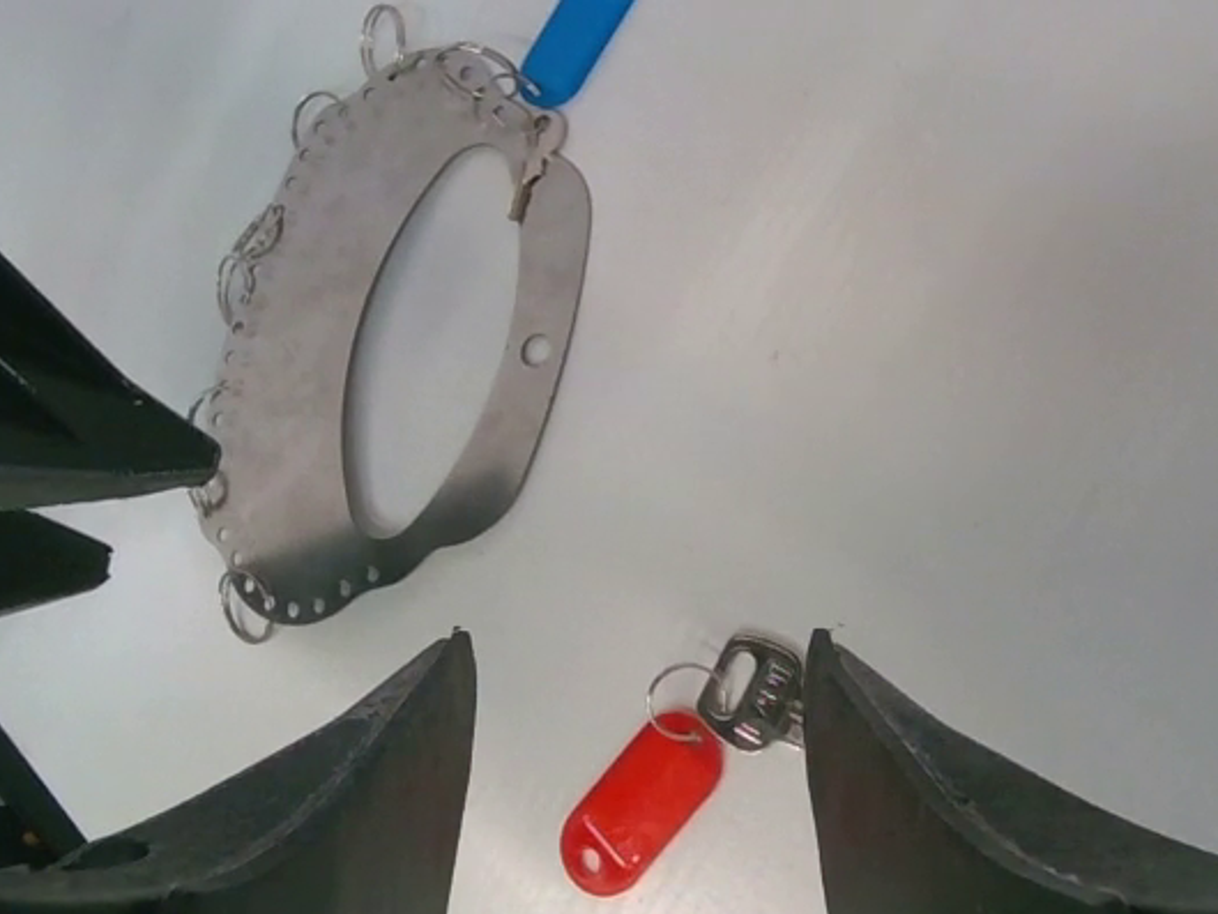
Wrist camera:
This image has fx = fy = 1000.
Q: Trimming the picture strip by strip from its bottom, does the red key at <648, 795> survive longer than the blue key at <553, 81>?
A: No
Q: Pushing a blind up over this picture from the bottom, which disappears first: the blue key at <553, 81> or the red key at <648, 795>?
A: The red key
